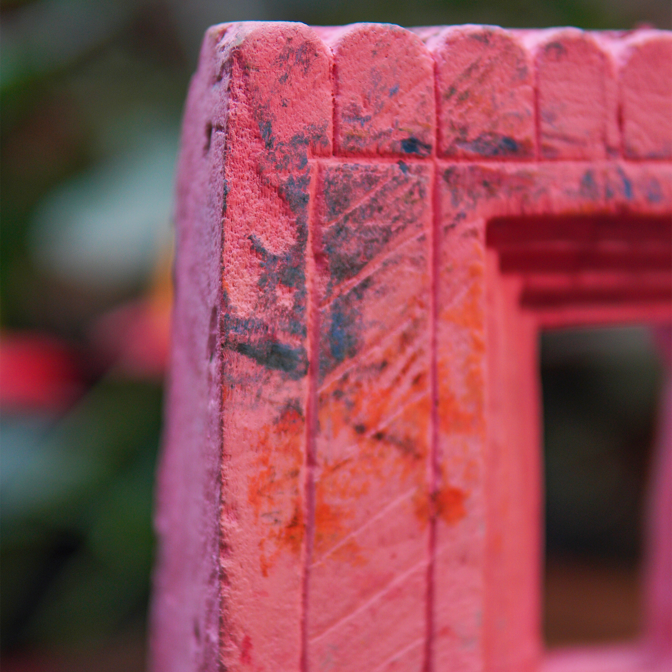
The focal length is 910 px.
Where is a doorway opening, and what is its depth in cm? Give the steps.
Pixel: (596, 479)
Opposite edges: (588, 643), (601, 329)
Size in the image = √((601 − 588)² + (643 − 329)²) = 314 px
Real size ≈ 3.0 cm
Depth = focal length × real size ÷ size in the image = 910 × 3.0 ÷ 314 = 8.7 cm
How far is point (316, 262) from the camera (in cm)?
2.2
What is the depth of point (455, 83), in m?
0.023
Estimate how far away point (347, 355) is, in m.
0.023
